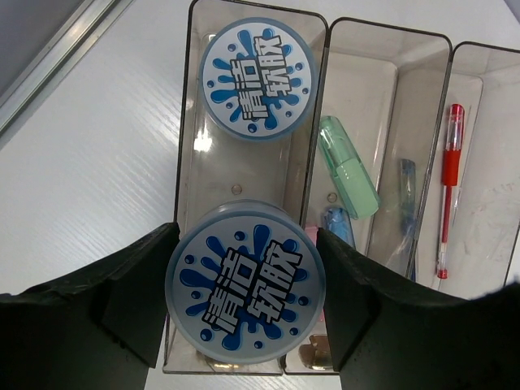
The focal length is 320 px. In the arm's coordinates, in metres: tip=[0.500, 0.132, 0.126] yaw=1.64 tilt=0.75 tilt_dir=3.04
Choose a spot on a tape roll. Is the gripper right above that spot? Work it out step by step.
Tape roll: at (245, 283)
Where the gripper would land: (247, 233)
Offset right in the picture ~ -0.005 m
Offset up in the picture ~ -0.009 m
Picture right, in the arm's axes = (cos(yaw), sin(yaw)) = (cos(1.64), sin(1.64)) = (-0.069, 0.998)
Picture up, in the arm's axes = (-sin(yaw), cos(yaw)) = (-0.998, -0.069)
Move = offset right * picture right + offset up * picture up = -0.005 * (-0.069, 0.998) + (-0.009) * (-0.998, -0.069) = (0.009, -0.004) m
Target = tip + move = (0.500, 0.132) + (0.009, -0.004) = (0.509, 0.128) m
Distance to move = sqrt(0.009**2 + (-0.004)**2) = 0.010 m
Lined up (within 0.02 m)? 0.010 < 0.02, so yes
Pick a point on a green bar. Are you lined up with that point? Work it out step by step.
Green bar: at (347, 167)
Where the gripper would land: (247, 233)
Offset right in the picture ~ 0.088 m
Offset up in the picture ~ 0.026 m
Picture right, in the arm's axes = (cos(yaw), sin(yaw)) = (cos(1.64), sin(1.64)) = (-0.069, 0.998)
Picture up, in the arm's axes = (-sin(yaw), cos(yaw)) = (-0.998, -0.069)
Move = offset right * picture right + offset up * picture up = 0.088 * (-0.069, 0.998) + 0.026 * (-0.998, -0.069) = (-0.032, 0.086) m
Target = tip + move = (0.500, 0.132) + (-0.032, 0.086) = (0.468, 0.218) m
Distance to move = sqrt((-0.032)**2 + 0.086**2) = 0.092 m
Lined up (within 0.02 m)? 0.092 >= 0.02, so no
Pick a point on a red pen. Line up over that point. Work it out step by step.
Red pen: at (451, 187)
Where the gripper would land: (247, 233)
Offset right in the picture ~ 0.184 m
Offset up in the picture ~ 0.009 m
Picture right, in the arm's axes = (cos(yaw), sin(yaw)) = (cos(1.64), sin(1.64)) = (-0.069, 0.998)
Picture up, in the arm's axes = (-sin(yaw), cos(yaw)) = (-0.998, -0.069)
Move = offset right * picture right + offset up * picture up = 0.184 * (-0.069, 0.998) + 0.009 * (-0.998, -0.069) = (-0.022, 0.183) m
Target = tip + move = (0.500, 0.132) + (-0.022, 0.183) = (0.478, 0.315) m
Distance to move = sqrt((-0.022)**2 + 0.183**2) = 0.184 m
Lined up before the move (within 0.02 m)? 0.184 >= 0.02, so no
